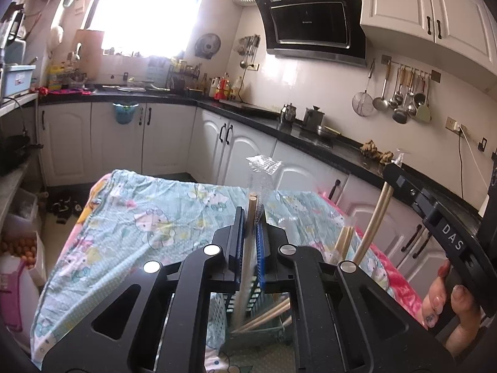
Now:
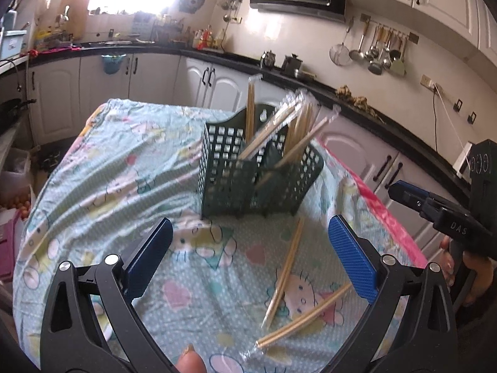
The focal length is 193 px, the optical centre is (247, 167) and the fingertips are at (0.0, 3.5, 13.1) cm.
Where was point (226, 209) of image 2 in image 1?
[246, 346]
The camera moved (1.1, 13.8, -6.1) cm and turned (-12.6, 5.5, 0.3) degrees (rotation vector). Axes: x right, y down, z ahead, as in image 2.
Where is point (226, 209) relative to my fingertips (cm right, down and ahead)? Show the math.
In image 1: (246, 346)
Lens distortion: too large to triangulate
Estimated depth: about 28.5 cm
Right of the camera: about -3.3 cm
Down from the camera: about 6.3 cm
From the fingertips = (right, down, depth) - fingertips = (-3.3, 6.3, 28.5) - (0.0, 3.5, 13.1) = (-3.3, 2.8, 15.4) cm
Would closing now pinch that exact spot? no
